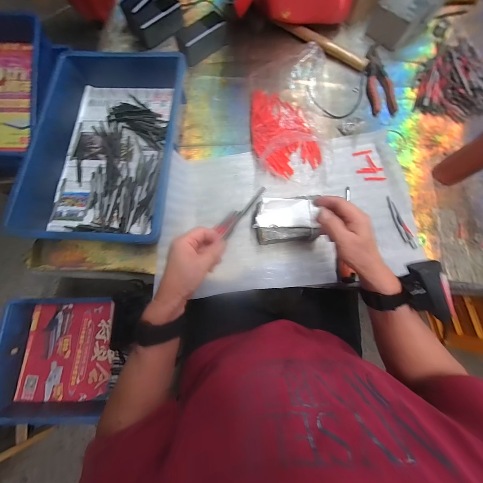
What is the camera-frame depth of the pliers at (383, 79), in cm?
51.0
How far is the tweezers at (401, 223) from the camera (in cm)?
42.2
